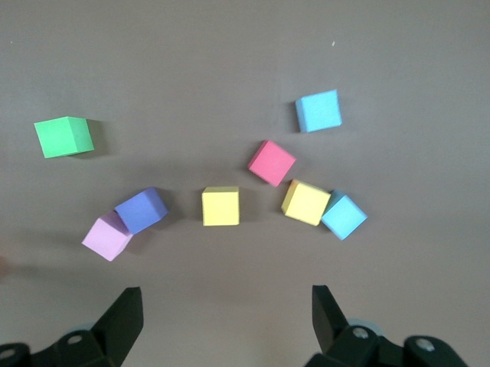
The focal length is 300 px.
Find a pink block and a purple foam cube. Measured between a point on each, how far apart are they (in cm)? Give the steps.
Pink block: at (271, 162), depth ≈ 51.6 cm
Purple foam cube: at (145, 208), depth ≈ 52.3 cm
Gap across the image ≈ 23.5 cm
Depth gap = 52.3 − 51.6 = 0.7 cm
Total distance = √(gap across the image² + depth gap²) = √(23.5² + 0.7²) = 23.5 cm
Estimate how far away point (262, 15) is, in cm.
52.9
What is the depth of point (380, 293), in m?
0.62
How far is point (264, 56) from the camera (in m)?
0.54
